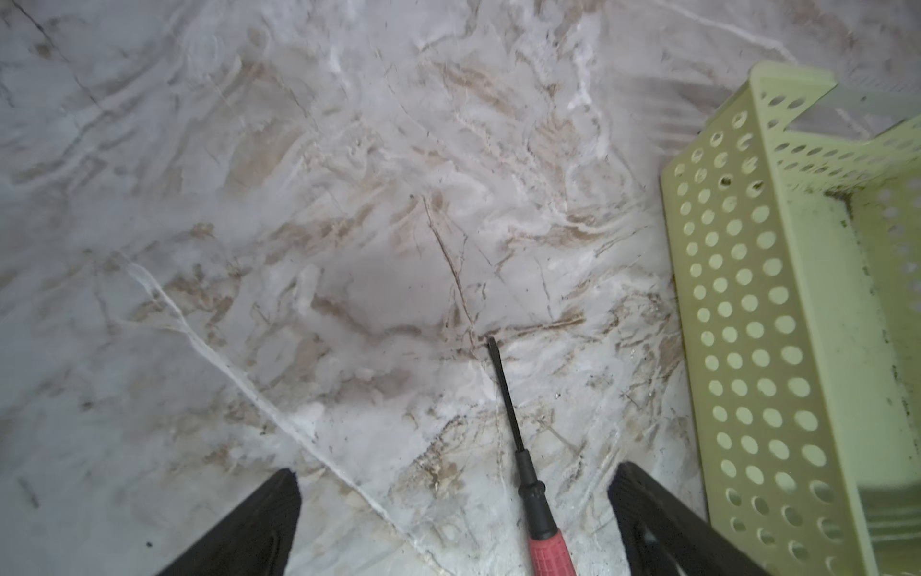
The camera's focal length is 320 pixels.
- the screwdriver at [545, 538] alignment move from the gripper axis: 4.8 cm to the right and 10.3 cm down.
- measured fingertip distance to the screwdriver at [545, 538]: 12.0 cm.
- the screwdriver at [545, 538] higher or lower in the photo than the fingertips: Lower.
